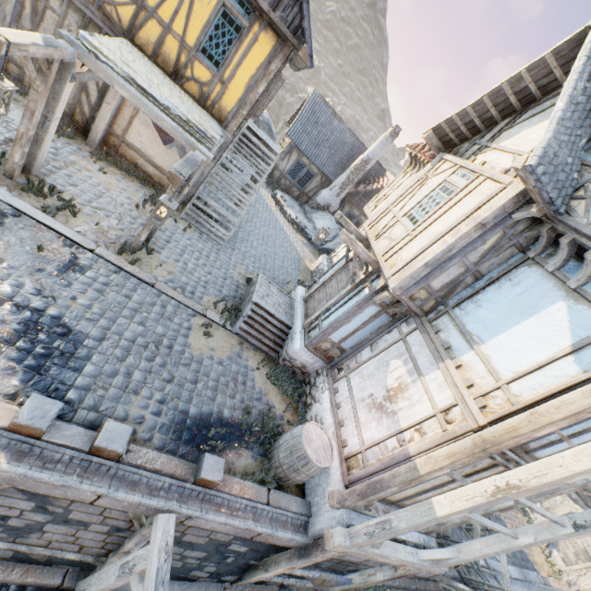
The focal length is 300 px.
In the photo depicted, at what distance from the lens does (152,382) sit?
18.7 ft

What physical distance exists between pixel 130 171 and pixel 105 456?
27.8 feet

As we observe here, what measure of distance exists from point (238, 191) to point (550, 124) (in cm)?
917

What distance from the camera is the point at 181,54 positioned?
314 inches

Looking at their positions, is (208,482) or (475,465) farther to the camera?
(475,465)

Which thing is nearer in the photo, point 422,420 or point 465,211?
point 422,420

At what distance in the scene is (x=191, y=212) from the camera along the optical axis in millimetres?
10250

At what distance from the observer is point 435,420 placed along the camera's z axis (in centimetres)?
548

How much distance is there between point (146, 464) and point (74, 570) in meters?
3.17

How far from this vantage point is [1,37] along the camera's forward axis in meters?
4.02

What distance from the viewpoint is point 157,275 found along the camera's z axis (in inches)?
298

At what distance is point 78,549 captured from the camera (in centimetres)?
520

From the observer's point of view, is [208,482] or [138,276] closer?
[208,482]

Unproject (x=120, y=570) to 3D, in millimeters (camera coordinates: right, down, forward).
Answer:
(-2667, 4187, 4504)

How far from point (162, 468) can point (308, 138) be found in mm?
20062

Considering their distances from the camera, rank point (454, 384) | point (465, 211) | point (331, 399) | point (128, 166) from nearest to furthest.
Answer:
point (454, 384) < point (465, 211) < point (331, 399) < point (128, 166)

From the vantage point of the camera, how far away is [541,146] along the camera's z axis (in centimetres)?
475

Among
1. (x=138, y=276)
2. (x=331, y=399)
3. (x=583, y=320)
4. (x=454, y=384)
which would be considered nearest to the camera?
(x=583, y=320)

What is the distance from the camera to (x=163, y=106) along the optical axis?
666 cm

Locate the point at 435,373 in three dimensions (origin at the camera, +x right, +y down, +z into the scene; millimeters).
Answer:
(2830, 1578, 5977)

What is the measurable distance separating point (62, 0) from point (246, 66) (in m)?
4.60

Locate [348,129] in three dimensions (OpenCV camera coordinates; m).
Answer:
(3.75, -11.72, 20.89)

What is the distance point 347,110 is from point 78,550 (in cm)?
8260
